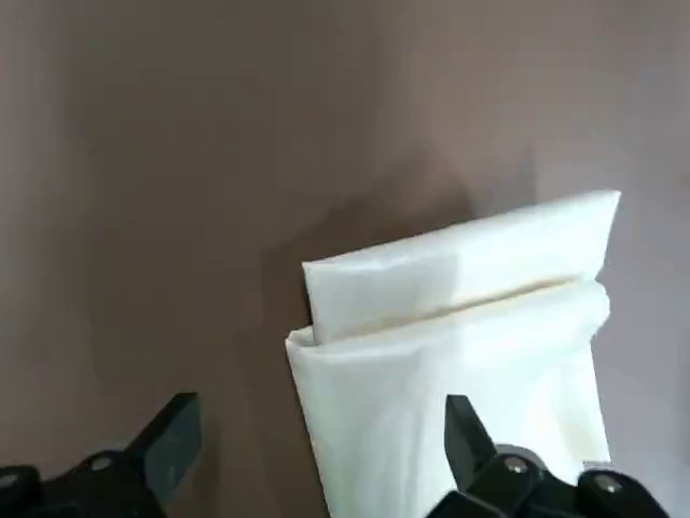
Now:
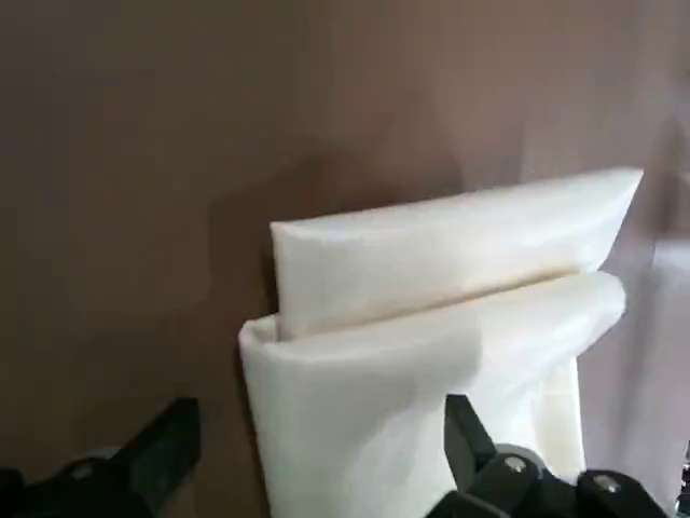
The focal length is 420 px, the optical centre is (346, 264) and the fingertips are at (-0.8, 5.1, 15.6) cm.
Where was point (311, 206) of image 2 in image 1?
[341, 243]
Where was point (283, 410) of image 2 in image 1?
[318, 394]
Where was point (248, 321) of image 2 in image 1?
[292, 331]
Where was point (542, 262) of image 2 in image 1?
[532, 276]
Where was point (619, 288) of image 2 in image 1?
[603, 295]
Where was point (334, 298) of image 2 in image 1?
[351, 313]
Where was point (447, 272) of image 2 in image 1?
[447, 288]
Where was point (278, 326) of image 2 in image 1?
[313, 334]
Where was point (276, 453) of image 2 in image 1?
[316, 424]
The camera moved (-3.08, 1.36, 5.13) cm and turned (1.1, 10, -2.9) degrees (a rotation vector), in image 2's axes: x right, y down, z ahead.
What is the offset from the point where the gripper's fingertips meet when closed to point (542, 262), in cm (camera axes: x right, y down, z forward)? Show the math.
Match in image 1: (532, 276)
Lens distortion: small
With the camera's turn undone = (532, 276) rotated by (-1.1, -10, 2.9) degrees = (449, 290)
Disparity in x = 449 − 542 = -93 px
Pixels from centre = 449 − 346 = 103 px
Depth = (focal length × move right − pixels from centre × move ahead) / disparity = (420 × (-3.08) − 103 × 5.13) / (-93) = (-1293.6 − 528.39) / (-93) = -1821.99 / (-93) = 19.6 cm
Right of the camera = (x − centre x) × depth / focal length = (542 − 346) × 19.6 / 420 = 9.1 cm
Down from the camera = (y − centre y) × depth / focal length = (262 − 264) × 19.6 / 420 = -0.1 cm
Offset = (right, down, depth) − fingertips = (9.1, -0.1, 19.6) − (-0.8, 5.1, 15.6) = (9.9, -5.2, 4.0) cm
If I closed now, would that point be between the fingertips? no
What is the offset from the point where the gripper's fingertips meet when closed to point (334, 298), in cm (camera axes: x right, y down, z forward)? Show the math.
Match in image 1: (351, 313)
Lens distortion: small
With the camera's turn undone = (351, 313) rotated by (-1.1, -10, 2.9) degrees = (274, 320)
Disparity in x = 274 − 334 = -60 px
Pixels from centre = 274 − 346 = -72 px
Depth = (focal length × move right − pixels from centre × move ahead) / disparity = (420 × (-3.08) − (-72) × 5.13) / (-60) = (-1293.6 − (-369.36)) / (-60) = -924.24 / (-60) = 15.4 cm
Right of the camera = (x − centre x) × depth / focal length = (334 − 346) × 15.4 / 420 = -0.4 cm
Down from the camera = (y − centre y) × depth / focal length = (298 − 264) × 15.4 / 420 = 1.2 cm
Offset = (right, down, depth) − fingertips = (-0.4, 1.2, 15.4) − (-0.8, 5.1, 15.6) = (0.4, -3.9, -0.2) cm
If I closed now, would that point be between the fingertips? no
